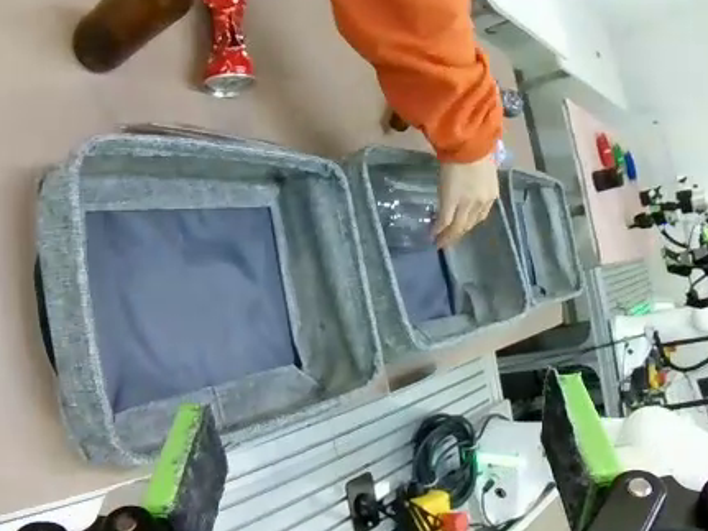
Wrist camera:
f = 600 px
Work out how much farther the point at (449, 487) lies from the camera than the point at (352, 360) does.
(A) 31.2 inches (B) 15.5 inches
B
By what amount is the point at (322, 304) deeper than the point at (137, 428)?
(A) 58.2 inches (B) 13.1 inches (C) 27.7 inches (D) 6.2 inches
D
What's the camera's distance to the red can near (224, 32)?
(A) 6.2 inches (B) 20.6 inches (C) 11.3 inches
B
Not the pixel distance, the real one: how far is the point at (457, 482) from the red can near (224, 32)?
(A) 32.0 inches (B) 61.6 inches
A
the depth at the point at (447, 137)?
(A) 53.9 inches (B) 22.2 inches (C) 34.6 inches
B
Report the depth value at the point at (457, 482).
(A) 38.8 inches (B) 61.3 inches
A
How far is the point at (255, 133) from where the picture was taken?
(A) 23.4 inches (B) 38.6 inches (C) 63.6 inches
A
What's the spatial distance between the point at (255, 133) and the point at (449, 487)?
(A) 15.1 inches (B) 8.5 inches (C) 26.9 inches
C
